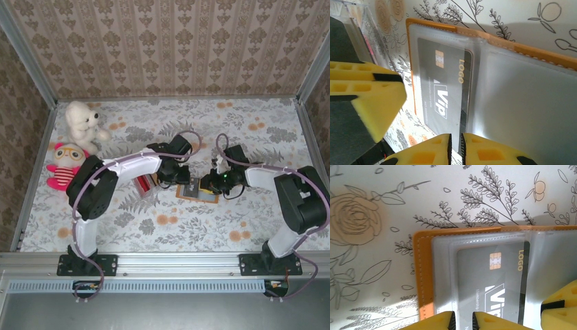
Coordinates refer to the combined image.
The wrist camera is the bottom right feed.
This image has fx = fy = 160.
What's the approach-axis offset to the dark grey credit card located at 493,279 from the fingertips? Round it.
Around 3 centimeters forward.
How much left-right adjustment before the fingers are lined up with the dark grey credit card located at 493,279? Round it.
I'd say 2 centimeters right.
